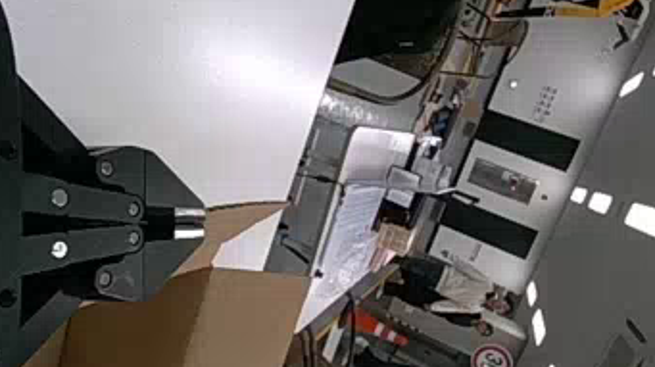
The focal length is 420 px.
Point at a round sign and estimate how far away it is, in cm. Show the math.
Pixel: (494, 364)
Edges: (473, 363), (511, 363)
Size in pixels = 511 - 473 = 38 px
Real size ≈ 42.3 cm
Depth = focal length * real size / size in pixels = 420 * 42.3 / 38 = 467.5 cm
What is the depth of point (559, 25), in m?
8.972
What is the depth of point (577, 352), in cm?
494.0
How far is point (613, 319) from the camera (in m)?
4.345
